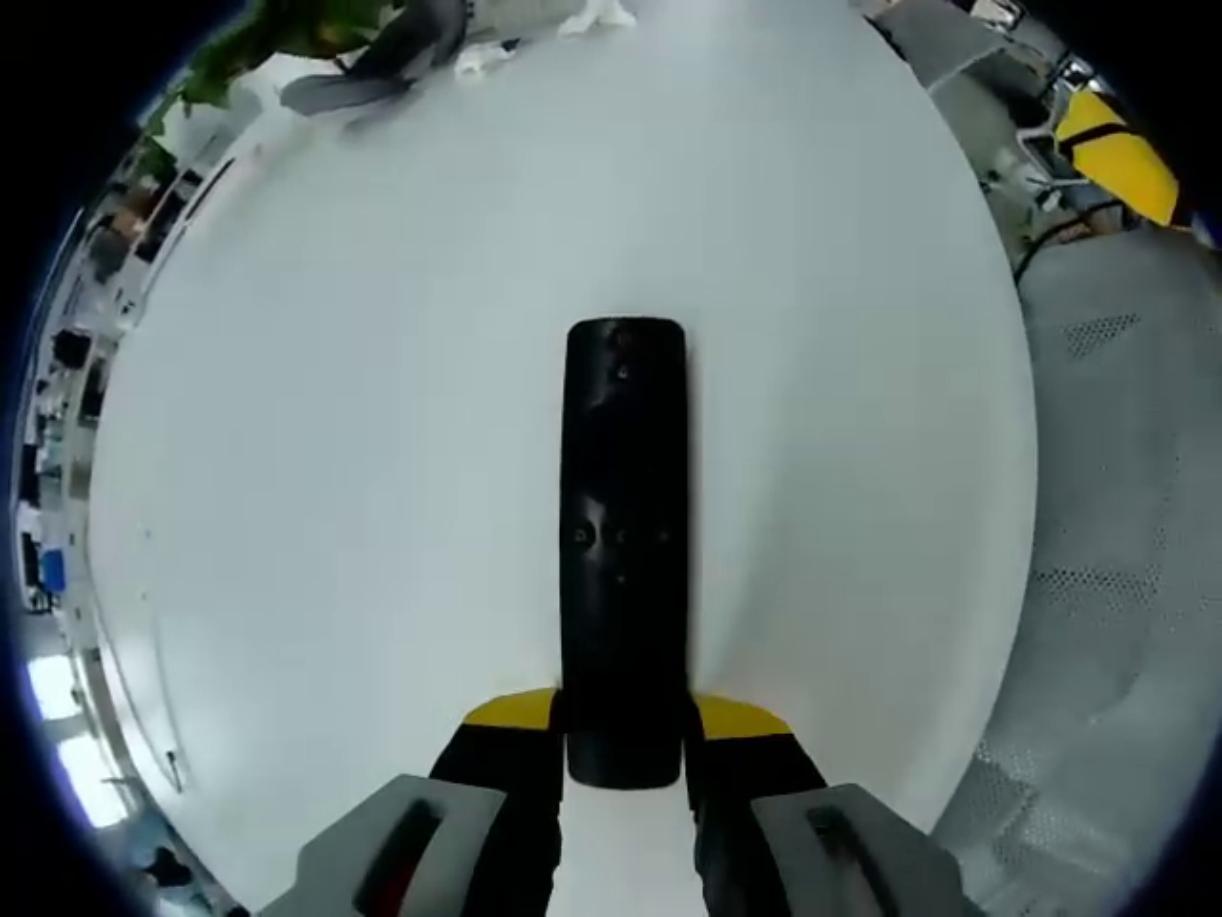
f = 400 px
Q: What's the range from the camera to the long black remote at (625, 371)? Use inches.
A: Estimated at 4.4in.
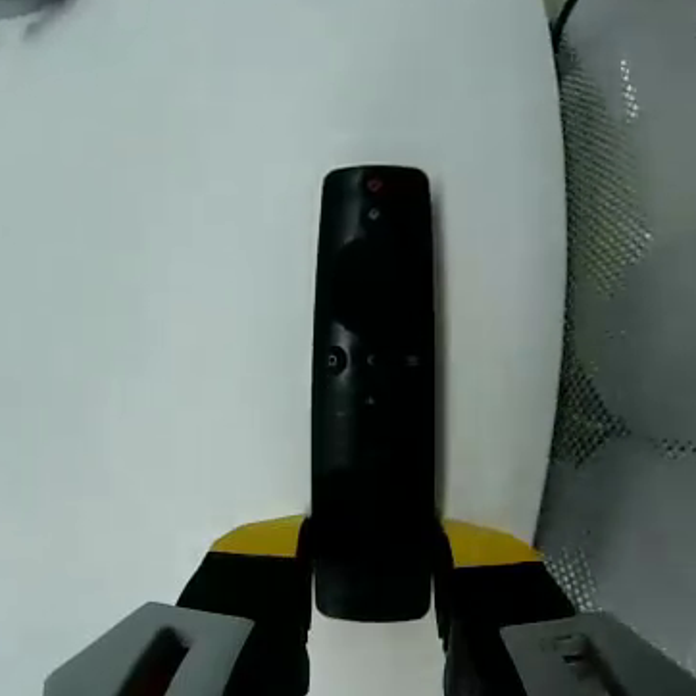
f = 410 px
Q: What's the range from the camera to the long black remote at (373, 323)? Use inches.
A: Estimated at 4.4in.
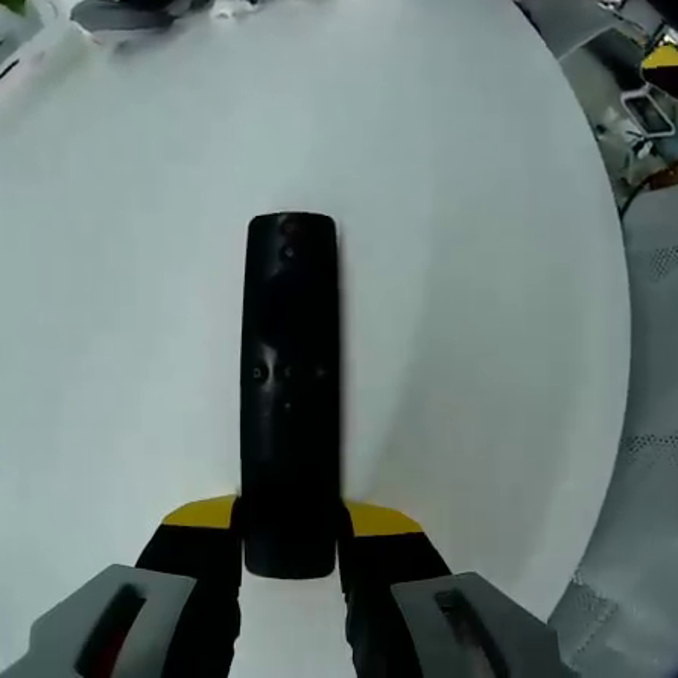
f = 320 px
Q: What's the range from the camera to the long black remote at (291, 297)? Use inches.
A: Estimated at 4.4in.
